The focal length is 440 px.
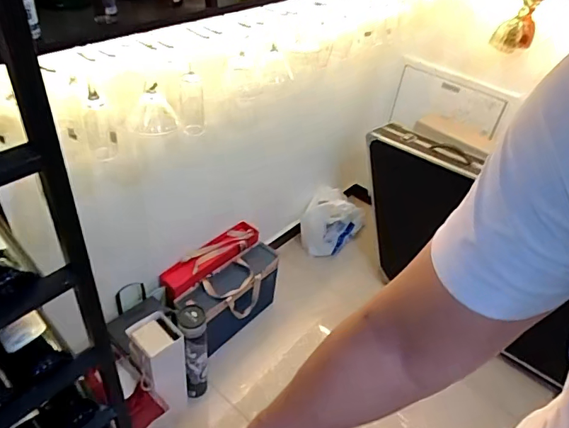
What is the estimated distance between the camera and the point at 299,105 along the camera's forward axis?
1491mm

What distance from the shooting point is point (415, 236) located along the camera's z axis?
176.4cm

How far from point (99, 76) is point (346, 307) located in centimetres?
156.2

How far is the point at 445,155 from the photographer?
61.60 inches

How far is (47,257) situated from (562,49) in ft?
5.58

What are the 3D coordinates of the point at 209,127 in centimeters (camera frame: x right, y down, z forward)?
(-20.7, -24.0, 122.5)

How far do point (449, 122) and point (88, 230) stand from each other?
136.0 centimetres

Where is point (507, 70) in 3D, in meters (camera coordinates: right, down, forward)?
(0.788, -0.506, 1.563)

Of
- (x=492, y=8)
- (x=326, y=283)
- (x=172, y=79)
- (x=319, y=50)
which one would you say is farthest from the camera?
(x=326, y=283)

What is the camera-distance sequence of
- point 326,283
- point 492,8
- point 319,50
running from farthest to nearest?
point 326,283 > point 492,8 > point 319,50

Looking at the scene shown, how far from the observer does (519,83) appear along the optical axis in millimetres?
1583

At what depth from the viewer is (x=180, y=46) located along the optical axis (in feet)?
2.83

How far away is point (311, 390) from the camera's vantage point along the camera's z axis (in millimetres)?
450

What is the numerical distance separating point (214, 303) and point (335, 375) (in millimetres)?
1008

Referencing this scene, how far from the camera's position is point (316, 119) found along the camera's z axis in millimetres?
1674

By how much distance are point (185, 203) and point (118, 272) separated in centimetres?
33.7

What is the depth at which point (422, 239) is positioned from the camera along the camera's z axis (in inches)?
69.28

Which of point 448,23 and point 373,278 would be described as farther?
point 373,278

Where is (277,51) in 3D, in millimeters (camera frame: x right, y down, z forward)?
(-17, -408, 1113)

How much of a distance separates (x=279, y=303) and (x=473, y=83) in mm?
1200

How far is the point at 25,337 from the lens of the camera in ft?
2.25

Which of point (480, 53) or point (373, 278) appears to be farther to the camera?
point (373, 278)

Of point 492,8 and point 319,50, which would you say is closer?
point 319,50
